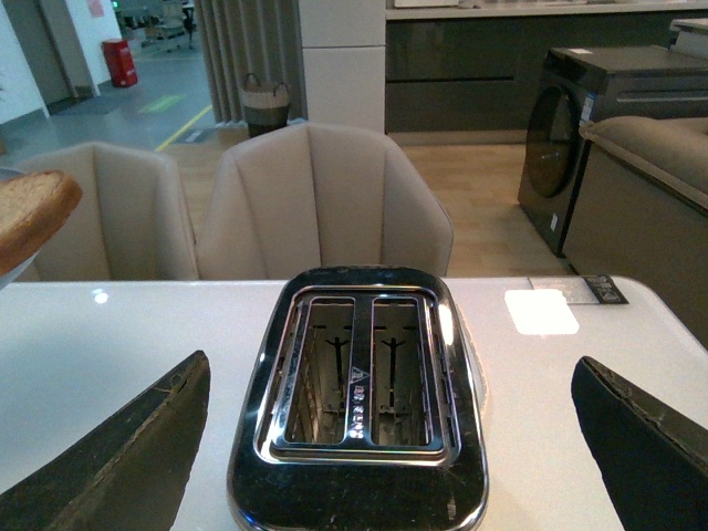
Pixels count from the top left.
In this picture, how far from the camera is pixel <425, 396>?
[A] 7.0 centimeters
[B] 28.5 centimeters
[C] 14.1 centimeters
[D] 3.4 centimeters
B
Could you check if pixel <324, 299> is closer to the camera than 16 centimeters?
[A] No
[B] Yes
A
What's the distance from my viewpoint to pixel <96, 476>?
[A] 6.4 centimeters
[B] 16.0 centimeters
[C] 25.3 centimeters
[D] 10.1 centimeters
A
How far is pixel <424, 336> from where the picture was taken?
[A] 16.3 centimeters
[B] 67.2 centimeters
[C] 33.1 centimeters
C
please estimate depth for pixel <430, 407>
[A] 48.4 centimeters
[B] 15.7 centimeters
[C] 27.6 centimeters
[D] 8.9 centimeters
C
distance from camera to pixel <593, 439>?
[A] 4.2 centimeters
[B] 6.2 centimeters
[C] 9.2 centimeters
C
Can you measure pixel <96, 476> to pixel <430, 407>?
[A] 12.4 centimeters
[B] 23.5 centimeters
B
